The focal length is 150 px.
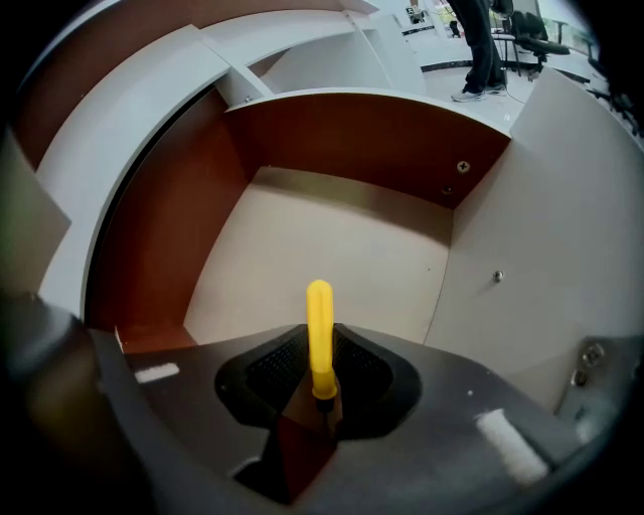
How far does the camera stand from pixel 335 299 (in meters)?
0.139

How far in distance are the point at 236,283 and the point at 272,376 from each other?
0.130m

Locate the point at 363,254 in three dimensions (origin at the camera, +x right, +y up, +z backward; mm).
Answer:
(39, -3, -145)

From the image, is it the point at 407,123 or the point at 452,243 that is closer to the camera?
the point at 407,123

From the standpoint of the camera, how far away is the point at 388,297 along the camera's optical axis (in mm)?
129

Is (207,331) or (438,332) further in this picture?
(207,331)

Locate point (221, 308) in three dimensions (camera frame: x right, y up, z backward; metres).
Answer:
(-0.125, -0.069, -0.161)

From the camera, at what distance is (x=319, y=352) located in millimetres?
103

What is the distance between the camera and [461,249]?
10.7 cm

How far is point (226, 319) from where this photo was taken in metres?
0.156

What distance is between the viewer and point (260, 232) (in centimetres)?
17.7

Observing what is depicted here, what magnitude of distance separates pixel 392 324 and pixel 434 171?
142mm

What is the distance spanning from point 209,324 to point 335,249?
186mm

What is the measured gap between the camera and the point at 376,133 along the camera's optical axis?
10.3 centimetres

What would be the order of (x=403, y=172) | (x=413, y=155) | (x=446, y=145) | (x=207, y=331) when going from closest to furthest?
(x=446, y=145) → (x=413, y=155) → (x=403, y=172) → (x=207, y=331)

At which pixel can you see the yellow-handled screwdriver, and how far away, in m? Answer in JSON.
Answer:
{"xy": [318, 327], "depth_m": 0.108}

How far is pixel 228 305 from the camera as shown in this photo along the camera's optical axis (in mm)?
160

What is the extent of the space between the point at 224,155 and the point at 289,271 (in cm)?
17.1
